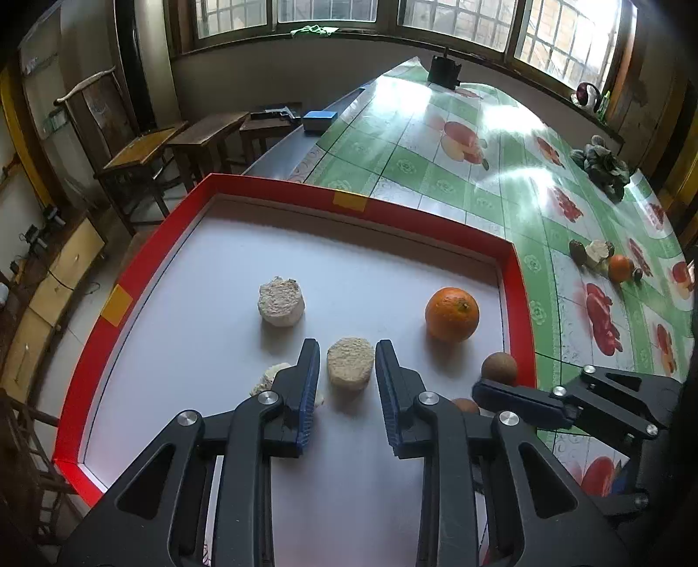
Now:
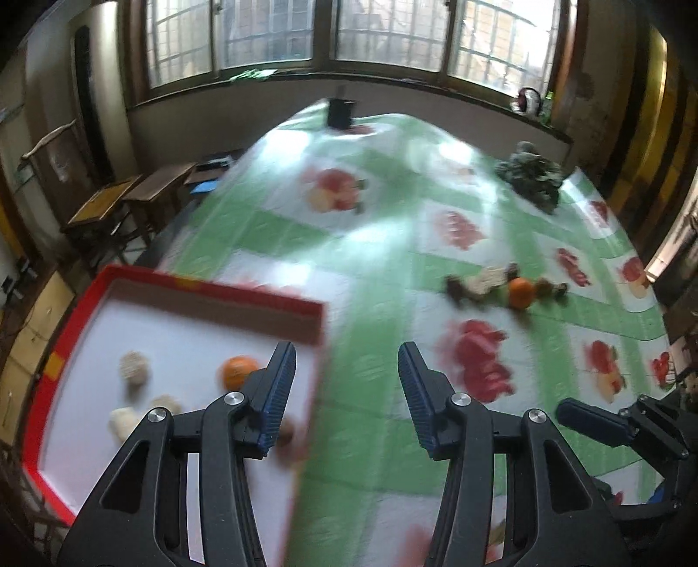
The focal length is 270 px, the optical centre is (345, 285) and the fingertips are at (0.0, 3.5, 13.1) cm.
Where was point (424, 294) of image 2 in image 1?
[557, 254]
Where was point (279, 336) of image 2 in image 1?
[462, 273]
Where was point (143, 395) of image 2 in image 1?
[292, 341]
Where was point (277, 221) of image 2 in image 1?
[416, 160]
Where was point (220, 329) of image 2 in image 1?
[390, 260]
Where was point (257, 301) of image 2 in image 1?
[436, 233]
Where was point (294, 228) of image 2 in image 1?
[434, 170]
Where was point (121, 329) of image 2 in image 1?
[232, 252]
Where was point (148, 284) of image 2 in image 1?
[269, 201]
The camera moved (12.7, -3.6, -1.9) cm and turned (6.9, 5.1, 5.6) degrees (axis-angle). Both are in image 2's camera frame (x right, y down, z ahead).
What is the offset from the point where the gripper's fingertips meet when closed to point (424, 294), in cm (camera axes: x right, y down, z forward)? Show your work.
In image 1: (557, 254)
Lens distortion: too large to triangulate
Depth ≈ 27.0 cm
Right of the camera ≈ 8.1 cm
Down from the camera ≈ 0.9 cm
Offset = (right, down, depth) − fingertips = (8.1, 0.9, 27.0) − (0.0, 3.5, 13.1) = (8.1, -2.6, 13.9) cm
Would the fingertips close on that exact spot? no
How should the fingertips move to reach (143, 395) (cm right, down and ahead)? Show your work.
In image 1: (292, 341)
Lens distortion: too large to triangulate
Depth ≈ 16.2 cm
Right of the camera ≈ -16.7 cm
Down from the camera ≈ 9.1 cm
Offset = (right, down, depth) − fingertips = (-16.7, 9.1, 16.2) − (0.0, 3.5, 13.1) = (-16.7, 5.6, 3.1) cm
Would the fingertips close on that exact spot? no
